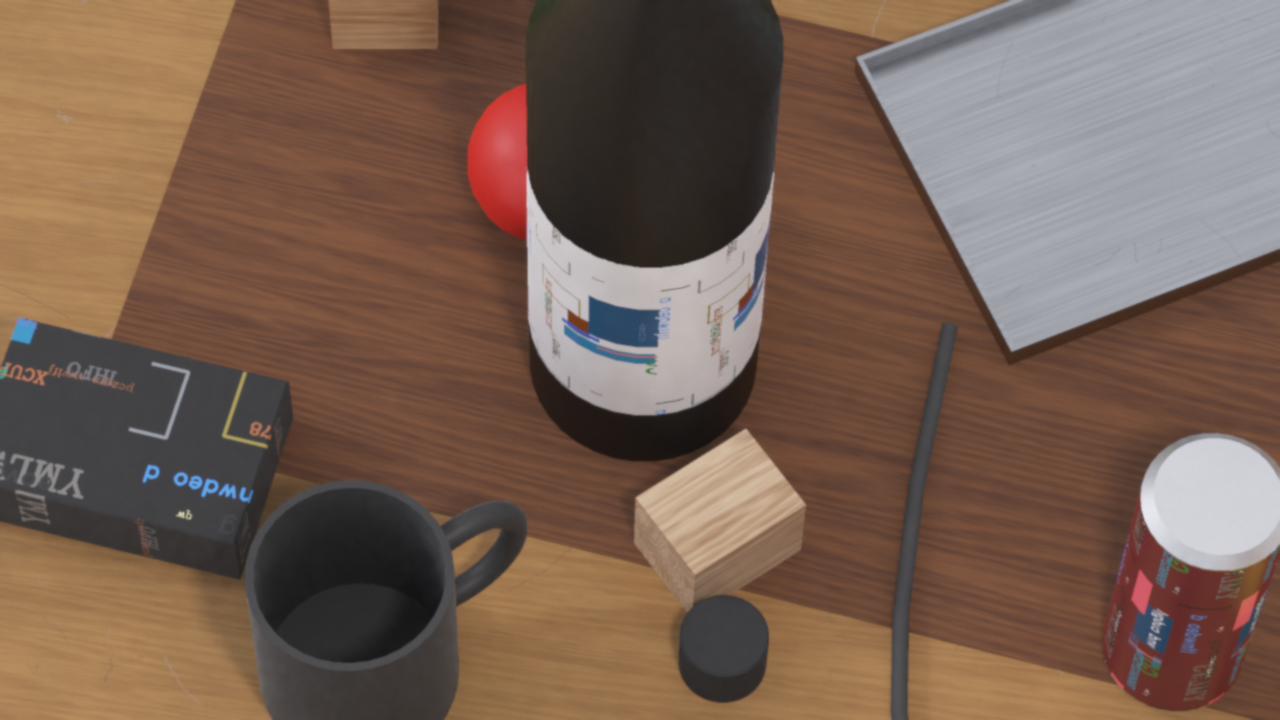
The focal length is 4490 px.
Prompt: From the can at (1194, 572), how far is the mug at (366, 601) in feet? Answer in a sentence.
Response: The can at (1194, 572) and the mug at (366, 601) sit about 1 foot from each other.

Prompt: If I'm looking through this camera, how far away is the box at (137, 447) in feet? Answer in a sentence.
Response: The distance from the camera to the box at (137, 447) is 6 feet.

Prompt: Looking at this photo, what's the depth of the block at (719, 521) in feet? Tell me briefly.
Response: The scene depth at the block at (719, 521) is 5 feet.

